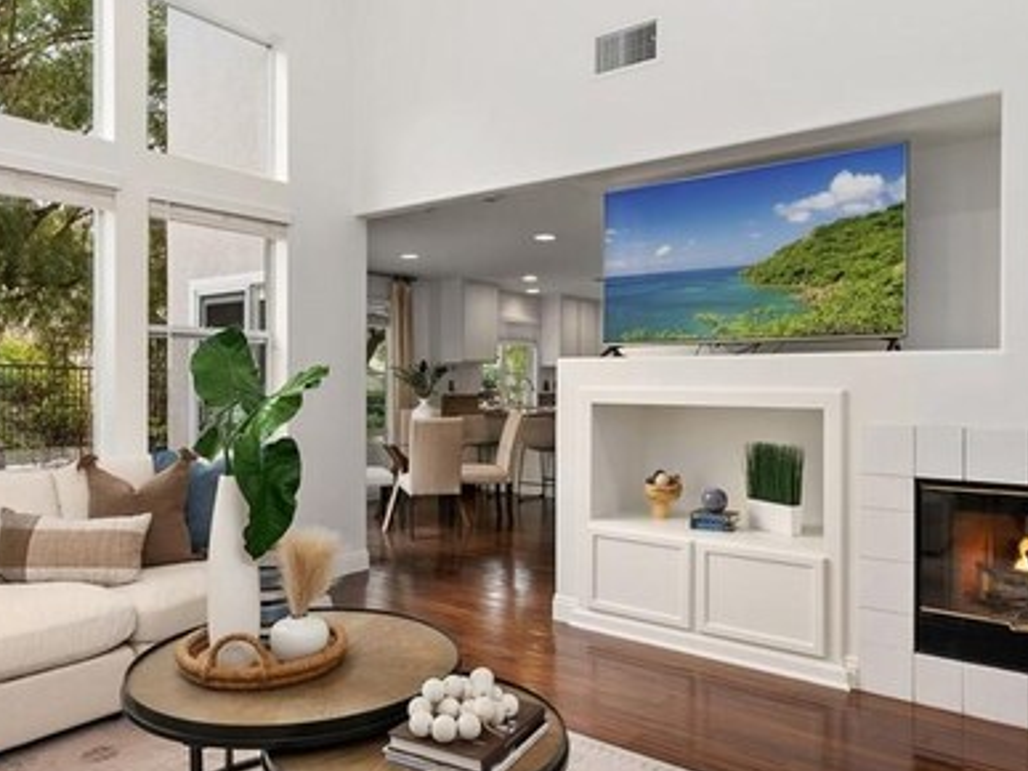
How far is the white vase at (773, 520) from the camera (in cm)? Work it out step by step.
Edge pixels: (745, 513), (803, 521)
Real size ≈ 27.5 cm
Size in the image = √((803 − 745)² + (521 − 513)²) = 59 px
Focal length ≈ 820 px
Distance = focal length × real size ÷ size in the image = 820 × 27.5 ÷ 59 = 382.2 cm
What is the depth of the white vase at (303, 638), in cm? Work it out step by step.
Edge pixels: (268, 635), (331, 635)
Real size ≈ 15.6 cm
Size in the image = 331 − 268 = 63 px
Distance = focal length × real size ÷ size in the image = 820 × 15.6 ÷ 63 = 203.0 cm
